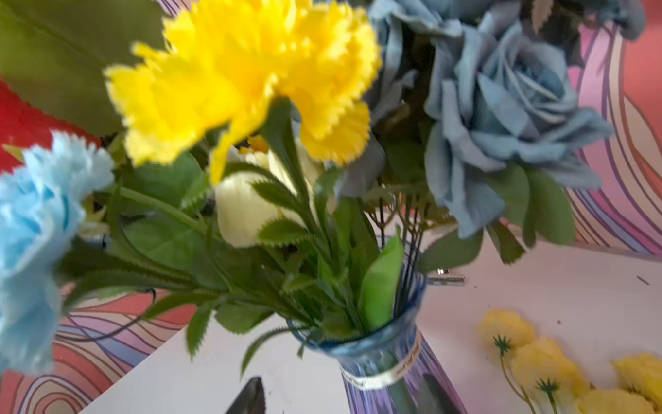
1. Could you check which is nearer to the camera, pixel (1,8) or pixel (258,370)? Reply in plain English.
Pixel (1,8), by the look of it.
2. How far away does pixel (149,335) sit from the point where this was shot? Reply in plain English.
Looks like 68.4 centimetres.
3. What distance separates pixel (339,333) from pixel (258,370)? Reply in plain English.
It's about 37.0 centimetres.
4. Nearer to camera: pixel (339,333), or pixel (219,48)? Reply in plain English.
Pretty sure it's pixel (219,48).
5. Is pixel (575,12) nearer than 7 centimetres to the camera or not?
nope
